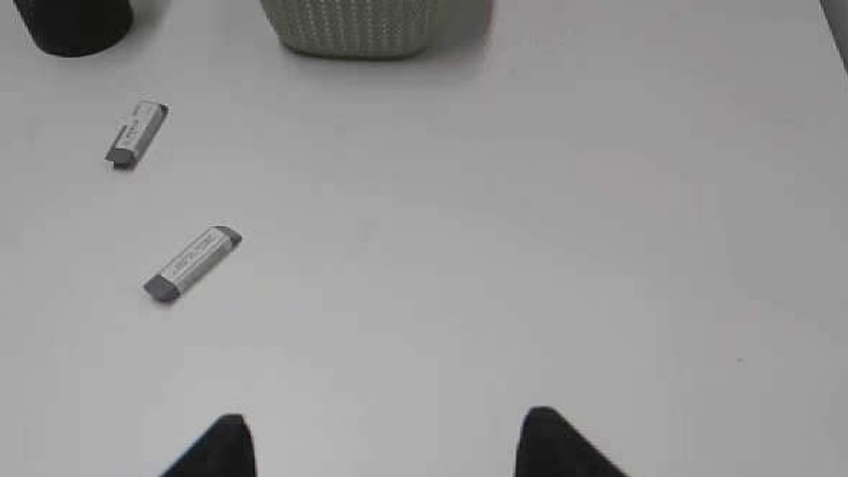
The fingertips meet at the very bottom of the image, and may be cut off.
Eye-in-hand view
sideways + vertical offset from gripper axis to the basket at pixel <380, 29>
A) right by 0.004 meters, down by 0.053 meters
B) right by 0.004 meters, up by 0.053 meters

B

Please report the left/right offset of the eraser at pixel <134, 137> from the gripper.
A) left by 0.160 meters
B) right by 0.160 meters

A

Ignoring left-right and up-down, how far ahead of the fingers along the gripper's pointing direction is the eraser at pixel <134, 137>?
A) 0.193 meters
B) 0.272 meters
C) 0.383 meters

C

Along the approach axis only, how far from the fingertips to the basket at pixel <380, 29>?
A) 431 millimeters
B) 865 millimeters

A

